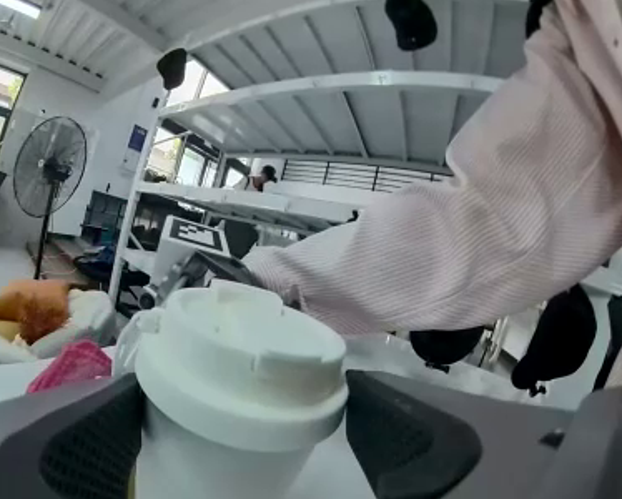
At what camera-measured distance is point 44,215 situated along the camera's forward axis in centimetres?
116.5

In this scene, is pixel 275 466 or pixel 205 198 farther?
pixel 205 198

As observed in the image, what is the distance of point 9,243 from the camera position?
70.20 inches

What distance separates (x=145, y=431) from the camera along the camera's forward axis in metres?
0.061

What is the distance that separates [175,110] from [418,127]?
1.098 metres

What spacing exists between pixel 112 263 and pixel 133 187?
64.5 centimetres

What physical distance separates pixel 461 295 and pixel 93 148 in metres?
4.662

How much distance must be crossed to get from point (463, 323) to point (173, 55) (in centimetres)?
157.2

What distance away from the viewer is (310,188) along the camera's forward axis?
6624 mm

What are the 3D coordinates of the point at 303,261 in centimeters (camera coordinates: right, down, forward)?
(-0.7, 1.2, 25.4)

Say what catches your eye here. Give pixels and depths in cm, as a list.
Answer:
- cup (232, 441): 5.1 cm

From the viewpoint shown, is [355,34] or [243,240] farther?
[243,240]

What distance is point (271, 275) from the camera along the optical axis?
25.5cm

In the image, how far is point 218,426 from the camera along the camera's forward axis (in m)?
0.051

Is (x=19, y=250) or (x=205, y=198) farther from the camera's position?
(x=19, y=250)

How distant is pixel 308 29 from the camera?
944mm

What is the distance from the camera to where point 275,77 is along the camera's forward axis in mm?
1357

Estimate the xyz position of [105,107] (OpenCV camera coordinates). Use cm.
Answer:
(-321.7, -245.8, 291.1)
